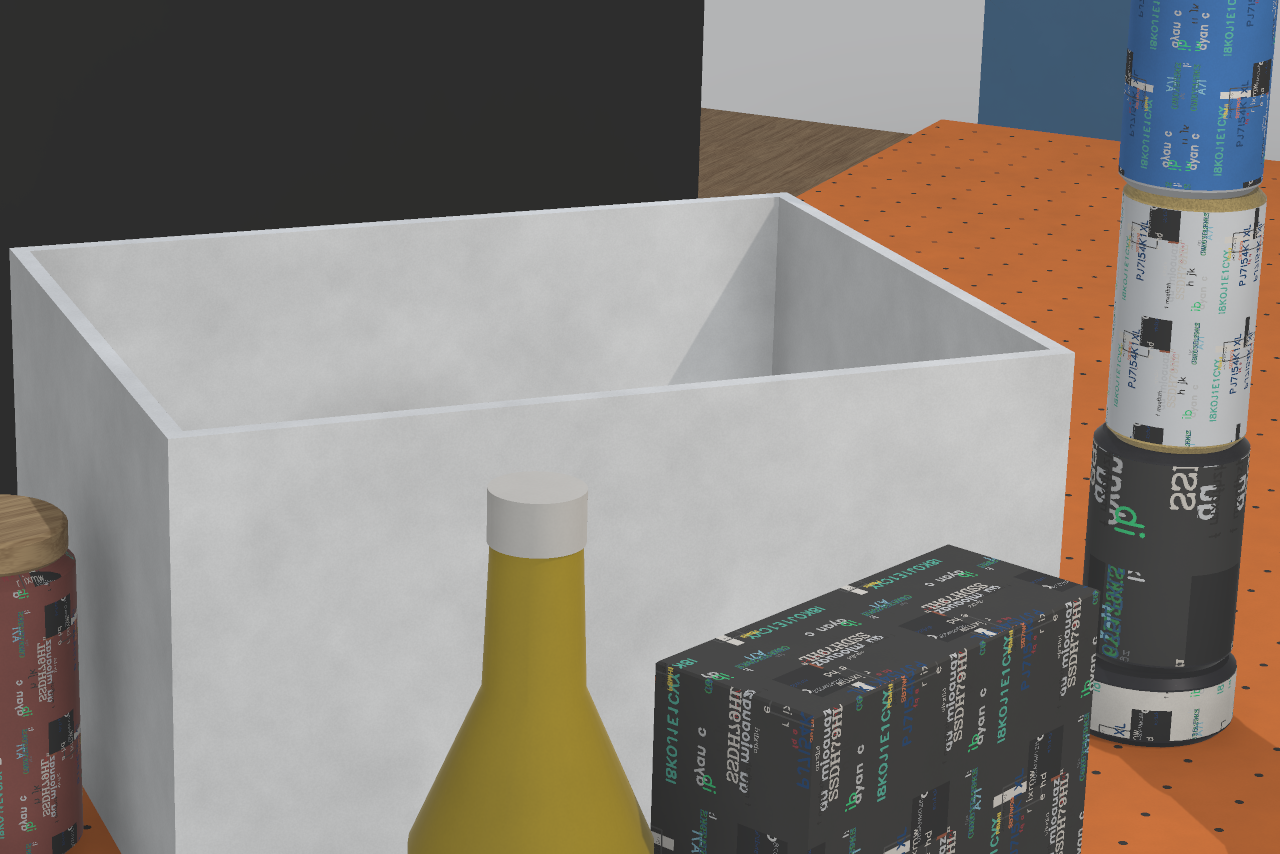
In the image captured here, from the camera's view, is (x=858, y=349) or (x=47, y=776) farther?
(x=858, y=349)

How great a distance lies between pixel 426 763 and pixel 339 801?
0.039 meters

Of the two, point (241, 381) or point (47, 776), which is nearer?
point (47, 776)

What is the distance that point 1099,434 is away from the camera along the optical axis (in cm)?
154.4

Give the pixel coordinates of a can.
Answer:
(1184, 320)

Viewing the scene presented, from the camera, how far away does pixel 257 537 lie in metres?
1.282

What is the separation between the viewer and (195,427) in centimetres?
157.2

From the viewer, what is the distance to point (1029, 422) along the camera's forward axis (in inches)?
55.25

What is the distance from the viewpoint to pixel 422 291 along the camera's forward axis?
5.237ft

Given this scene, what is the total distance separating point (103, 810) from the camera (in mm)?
1436

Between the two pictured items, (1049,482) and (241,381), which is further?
(241,381)

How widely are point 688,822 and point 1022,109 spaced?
2507mm

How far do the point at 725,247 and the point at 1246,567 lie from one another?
364 mm

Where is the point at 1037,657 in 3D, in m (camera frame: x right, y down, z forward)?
(0.130, 0.075, 1.062)

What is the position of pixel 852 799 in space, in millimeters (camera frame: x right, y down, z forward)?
(65, 115, 998)

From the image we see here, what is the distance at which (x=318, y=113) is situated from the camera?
2.349 metres

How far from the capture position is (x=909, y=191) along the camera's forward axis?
8.548ft

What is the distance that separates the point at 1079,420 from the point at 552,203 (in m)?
0.792
